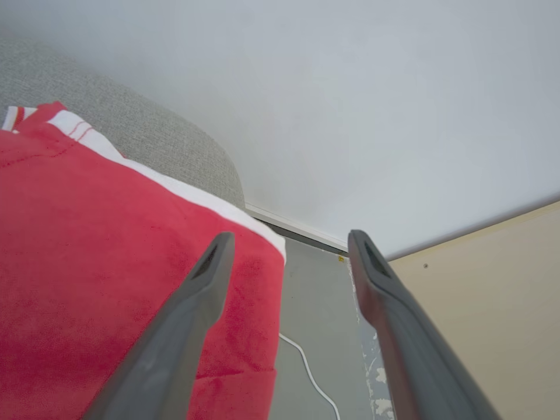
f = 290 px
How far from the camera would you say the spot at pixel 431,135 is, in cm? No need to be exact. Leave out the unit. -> 56
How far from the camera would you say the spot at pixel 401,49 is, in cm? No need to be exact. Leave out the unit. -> 42
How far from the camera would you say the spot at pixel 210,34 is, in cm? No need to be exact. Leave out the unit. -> 38
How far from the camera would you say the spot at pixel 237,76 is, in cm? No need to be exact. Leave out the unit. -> 44
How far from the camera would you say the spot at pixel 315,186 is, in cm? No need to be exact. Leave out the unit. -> 68
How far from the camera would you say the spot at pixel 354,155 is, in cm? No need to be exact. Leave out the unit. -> 62
